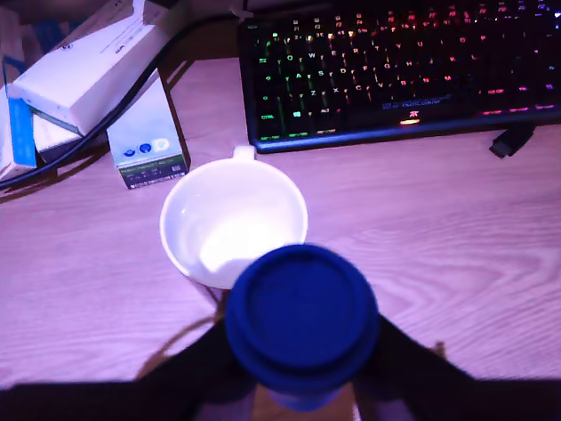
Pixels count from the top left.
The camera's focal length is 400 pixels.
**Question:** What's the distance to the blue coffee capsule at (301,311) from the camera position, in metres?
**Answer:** 0.077 m

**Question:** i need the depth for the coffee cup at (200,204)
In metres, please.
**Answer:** 0.251 m

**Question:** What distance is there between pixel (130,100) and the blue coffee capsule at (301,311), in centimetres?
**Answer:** 28.7 cm

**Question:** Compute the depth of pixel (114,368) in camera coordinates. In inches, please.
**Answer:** 10.1 in

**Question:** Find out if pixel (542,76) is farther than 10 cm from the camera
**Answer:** yes

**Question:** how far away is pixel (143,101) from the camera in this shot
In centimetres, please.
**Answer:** 32.5 cm

